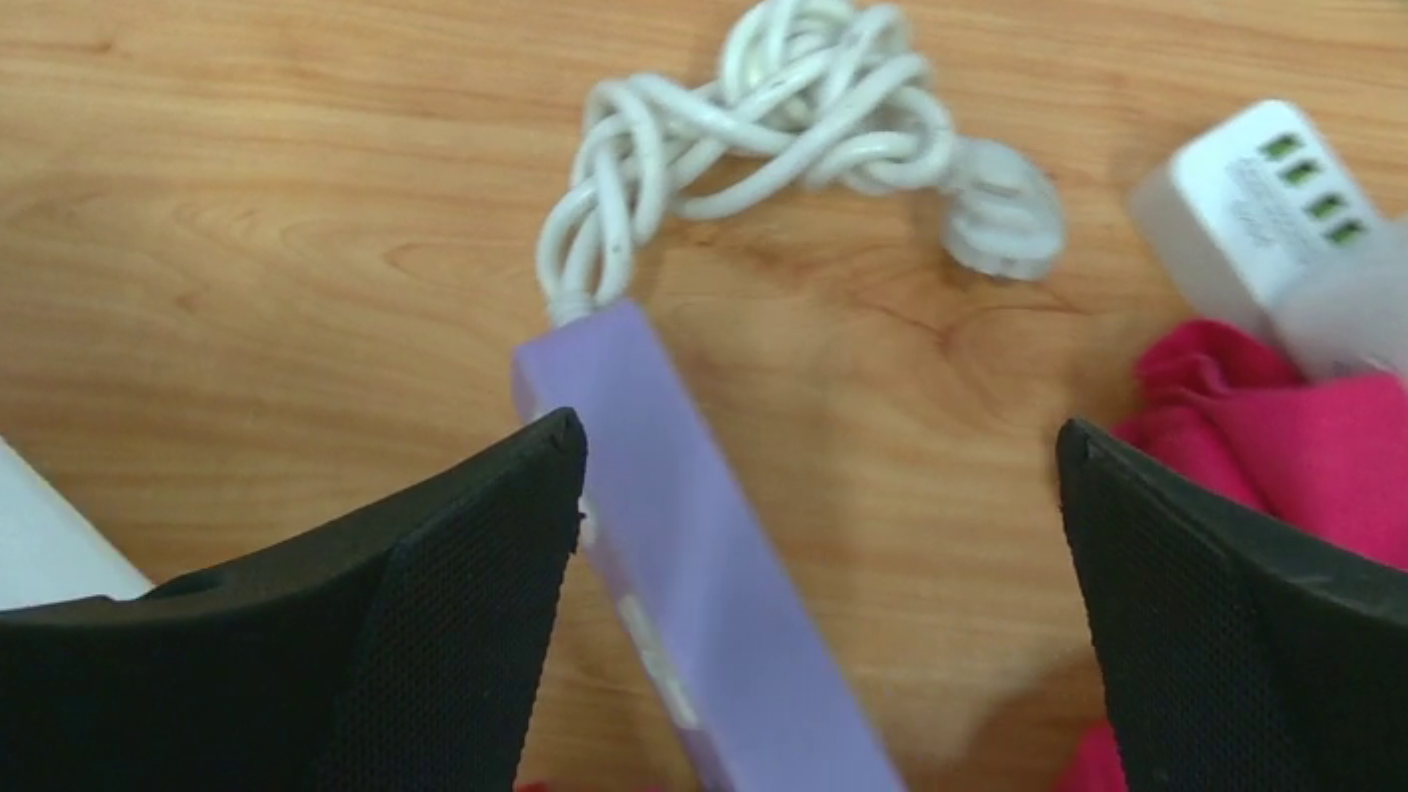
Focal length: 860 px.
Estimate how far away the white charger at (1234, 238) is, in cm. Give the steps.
Actual size ≈ 5.8 cm
Edge pixels: (1176, 282), (1338, 160)
Size in the image = √((1338 − 1176)² + (282 − 160)²) = 203 px
Depth = focal length × actual size ÷ size in the image = 860 × 5.8 ÷ 203 = 24.6 cm
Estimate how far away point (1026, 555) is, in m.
0.25
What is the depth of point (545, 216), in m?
0.26
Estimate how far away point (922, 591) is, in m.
0.25
